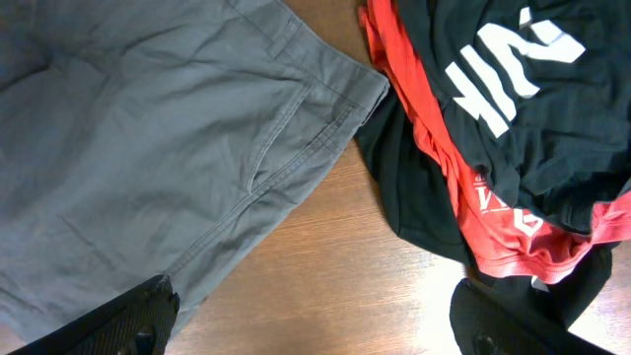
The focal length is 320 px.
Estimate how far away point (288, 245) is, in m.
0.365
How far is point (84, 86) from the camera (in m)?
0.355
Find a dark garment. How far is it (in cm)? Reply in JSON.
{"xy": [406, 173], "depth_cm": 32.9}
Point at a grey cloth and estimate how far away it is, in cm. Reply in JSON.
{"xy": [184, 106], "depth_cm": 35.2}
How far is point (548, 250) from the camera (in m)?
0.314
